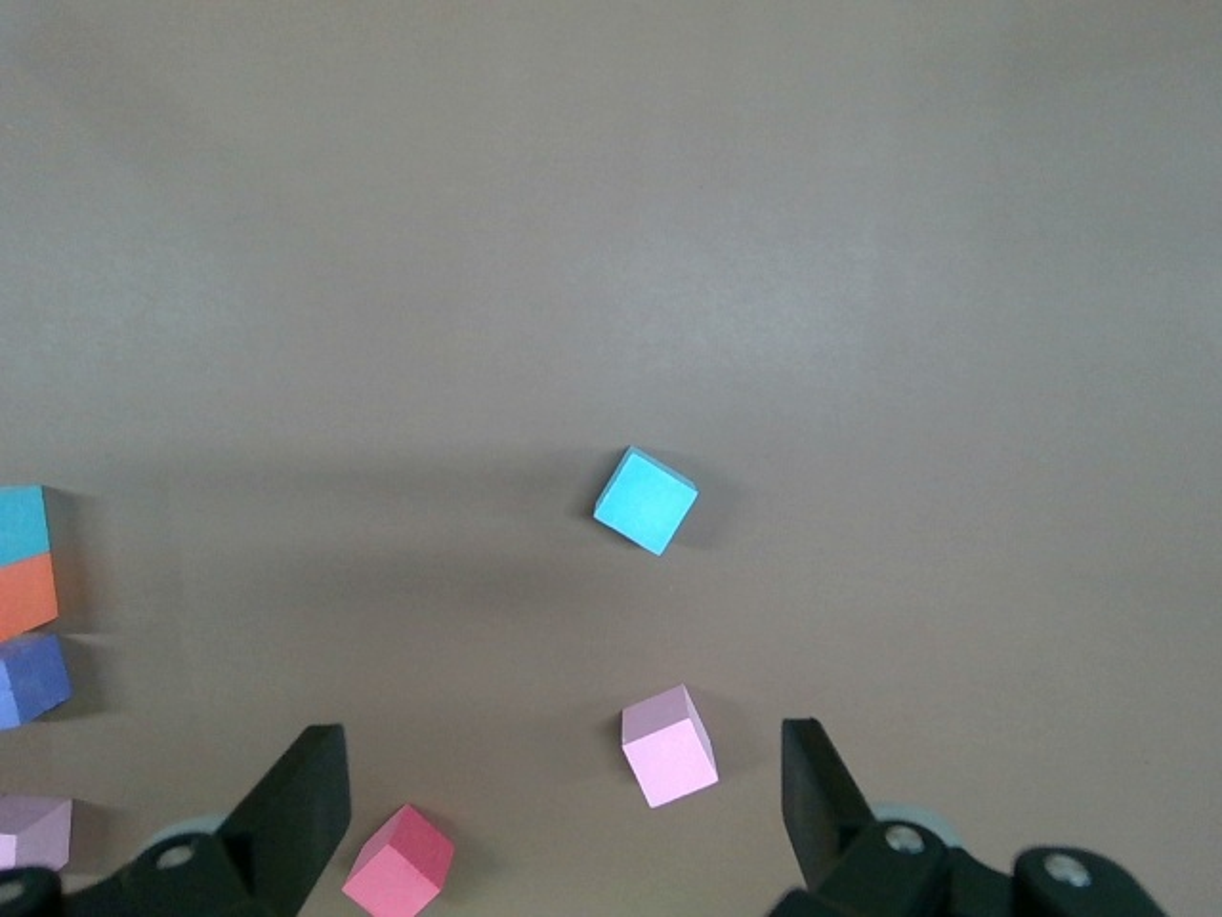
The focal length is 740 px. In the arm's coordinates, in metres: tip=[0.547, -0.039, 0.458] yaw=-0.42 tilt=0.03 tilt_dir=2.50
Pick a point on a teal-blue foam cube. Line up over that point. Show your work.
Teal-blue foam cube: at (646, 497)
Going straight down, the gripper lands at: (612, 481)
Gap right in the image: about 0.026 m
Gap up in the image: about -0.012 m
Image right, in the arm's axes = (cos(yaw), sin(yaw)) = (cos(-0.42), sin(-0.42)) = (0.913, -0.408)
Image up, in the arm's axes = (-sin(yaw), cos(yaw)) = (0.408, 0.913)
Move = gap right * image right + gap up * image up = 0.026 * (0.913, -0.408) + (-0.012) * (0.408, 0.913) = (0.019, -0.022) m
Target = tip + move = (0.547, -0.039) + (0.019, -0.022) = (0.566, -0.061) m
Distance to move = sqrt(0.019^2 + (-0.022)^2) = 0.029 m
Lined up before moving (within 0.02 m)? 0.029 >= 0.02, so no
